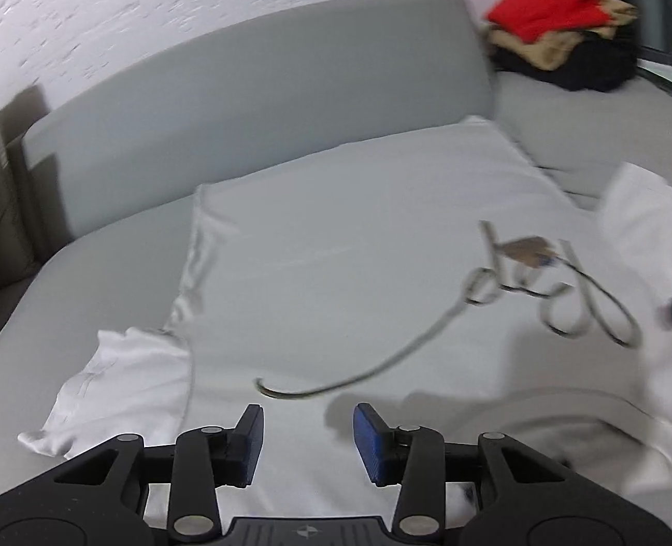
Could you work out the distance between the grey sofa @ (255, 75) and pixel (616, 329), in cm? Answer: Best guess: 57 cm.
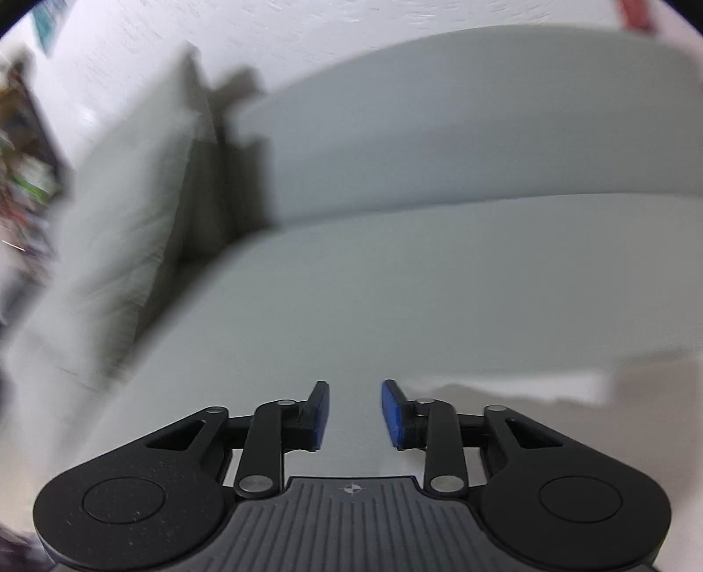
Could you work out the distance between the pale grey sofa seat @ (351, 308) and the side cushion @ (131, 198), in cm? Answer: Best guess: 42 cm.
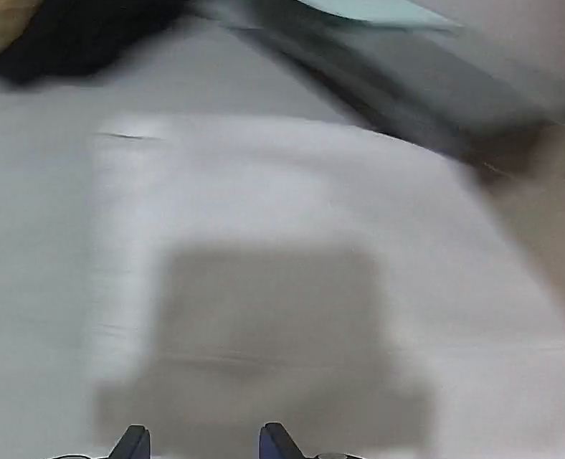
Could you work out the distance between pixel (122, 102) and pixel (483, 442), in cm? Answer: Best guess: 30 cm.
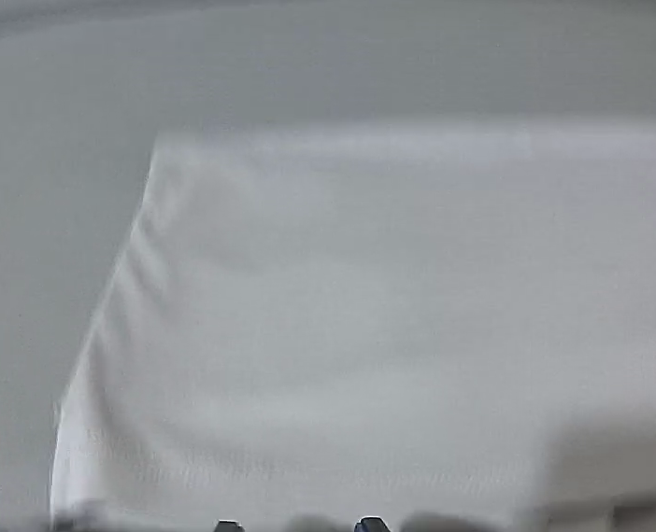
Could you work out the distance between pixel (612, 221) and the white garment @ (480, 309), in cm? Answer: Best guess: 10 cm.
